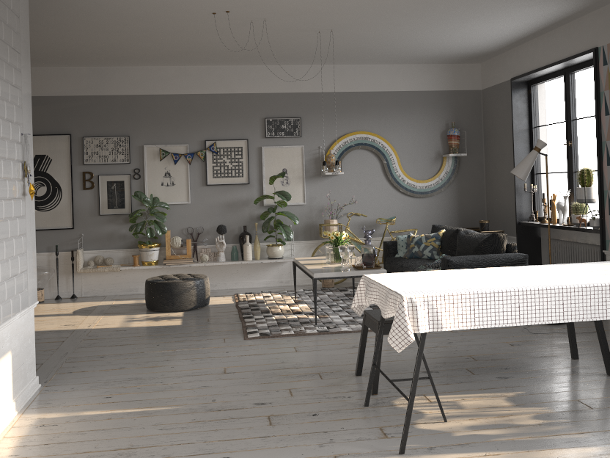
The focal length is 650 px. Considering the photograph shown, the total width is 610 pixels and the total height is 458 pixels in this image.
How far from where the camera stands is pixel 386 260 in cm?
832

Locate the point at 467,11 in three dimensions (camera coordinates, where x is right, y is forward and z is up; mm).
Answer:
(1598, 6265, 2136)

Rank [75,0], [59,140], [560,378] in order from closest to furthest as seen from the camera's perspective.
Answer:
[560,378]
[75,0]
[59,140]

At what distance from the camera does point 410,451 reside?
3.33m

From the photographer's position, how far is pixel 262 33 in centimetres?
685

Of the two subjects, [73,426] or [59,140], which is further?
[59,140]

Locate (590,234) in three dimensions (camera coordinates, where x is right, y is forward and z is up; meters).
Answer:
(3.17, 7.28, -0.06)

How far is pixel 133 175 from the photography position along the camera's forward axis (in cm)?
849

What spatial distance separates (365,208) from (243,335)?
3.57 m

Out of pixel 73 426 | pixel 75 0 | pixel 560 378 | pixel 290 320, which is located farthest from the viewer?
pixel 290 320

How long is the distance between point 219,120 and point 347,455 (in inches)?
239

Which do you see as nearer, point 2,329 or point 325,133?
point 2,329

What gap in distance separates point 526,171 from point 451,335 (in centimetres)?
168

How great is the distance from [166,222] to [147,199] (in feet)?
2.02

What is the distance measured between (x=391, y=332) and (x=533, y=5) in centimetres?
435

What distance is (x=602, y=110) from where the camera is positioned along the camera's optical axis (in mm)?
6438

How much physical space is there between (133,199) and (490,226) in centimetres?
491

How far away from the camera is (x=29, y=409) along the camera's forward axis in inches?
162

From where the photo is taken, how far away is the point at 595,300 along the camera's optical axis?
3.34 m

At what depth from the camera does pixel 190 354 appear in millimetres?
5341

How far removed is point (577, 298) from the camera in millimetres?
3327

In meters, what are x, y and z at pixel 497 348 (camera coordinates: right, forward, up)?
(1.52, 5.25, -0.94)

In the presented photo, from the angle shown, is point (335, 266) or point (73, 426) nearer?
point (73, 426)
